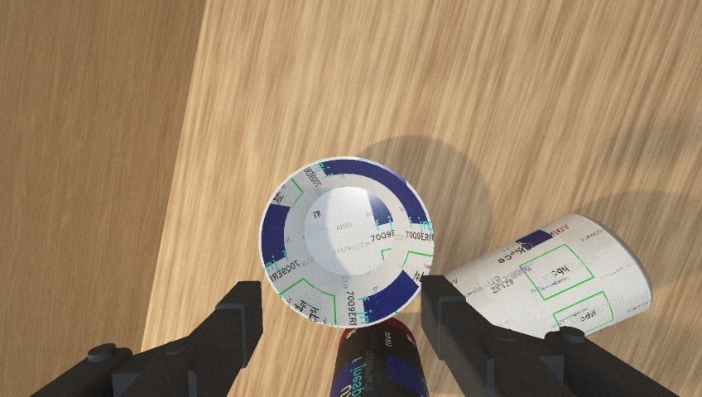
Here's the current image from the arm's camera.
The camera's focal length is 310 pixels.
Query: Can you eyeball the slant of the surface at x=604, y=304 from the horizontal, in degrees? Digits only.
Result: 6
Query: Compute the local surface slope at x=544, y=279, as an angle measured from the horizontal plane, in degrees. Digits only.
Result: 36
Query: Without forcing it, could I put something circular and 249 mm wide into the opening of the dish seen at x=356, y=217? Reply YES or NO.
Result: NO.
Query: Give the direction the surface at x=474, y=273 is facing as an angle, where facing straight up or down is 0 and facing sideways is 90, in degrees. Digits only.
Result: 75
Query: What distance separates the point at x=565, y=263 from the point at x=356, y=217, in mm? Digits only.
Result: 148
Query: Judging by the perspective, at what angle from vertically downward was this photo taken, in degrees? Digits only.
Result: 8
